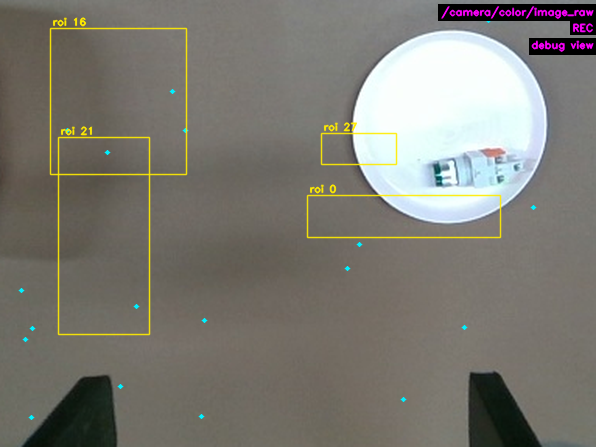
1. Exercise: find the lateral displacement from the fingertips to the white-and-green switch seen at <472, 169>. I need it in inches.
5.7 right
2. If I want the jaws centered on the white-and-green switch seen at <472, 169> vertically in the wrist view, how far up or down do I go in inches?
0.4 up
